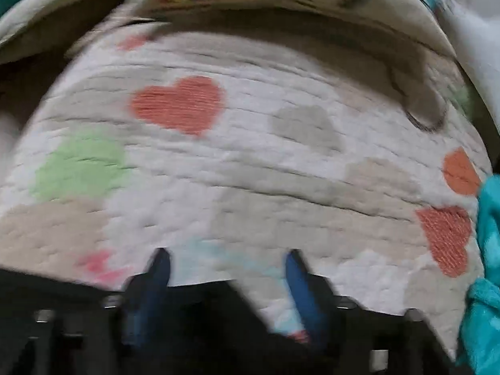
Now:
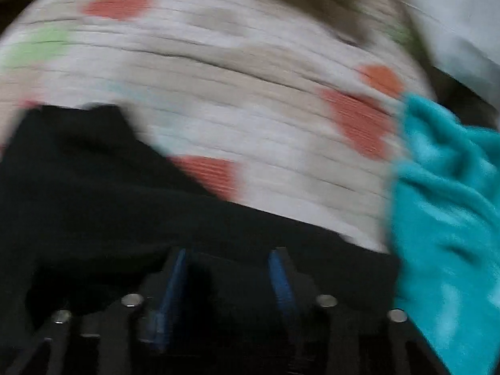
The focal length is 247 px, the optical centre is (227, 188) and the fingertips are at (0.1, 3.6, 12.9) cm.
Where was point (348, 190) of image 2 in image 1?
[435, 315]
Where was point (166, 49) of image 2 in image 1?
[261, 184]
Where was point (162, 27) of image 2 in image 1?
[249, 146]
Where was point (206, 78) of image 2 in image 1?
[317, 226]
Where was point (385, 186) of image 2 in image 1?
[462, 298]
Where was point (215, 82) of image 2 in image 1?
[327, 229]
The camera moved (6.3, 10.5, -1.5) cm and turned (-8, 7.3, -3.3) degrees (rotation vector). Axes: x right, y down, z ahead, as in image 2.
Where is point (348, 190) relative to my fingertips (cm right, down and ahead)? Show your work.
Match in image 1: (435, 315)
Lens distortion: too large to triangulate
Depth by eye ~ 19.8 cm
Right of the camera ~ 10.6 cm
Down from the camera ~ 0.2 cm
From the fingertips = (right, down, depth) - fingertips = (10.6, 0.2, 19.8) - (0.1, 3.6, 12.9) = (10.5, -3.4, 6.9) cm
Between the fingers? no
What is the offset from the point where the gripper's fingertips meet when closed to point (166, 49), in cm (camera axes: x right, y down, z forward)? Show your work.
Match in image 1: (261, 184)
Lens distortion: too large to triangulate
Depth by eye ~ 20.7 cm
Right of the camera ~ -5.9 cm
Down from the camera ~ -13.5 cm
From the fingertips = (right, down, depth) - fingertips = (-5.9, -13.5, 20.7) - (0.1, 3.6, 12.9) = (-6.0, -17.1, 7.8) cm
Between the fingers? no
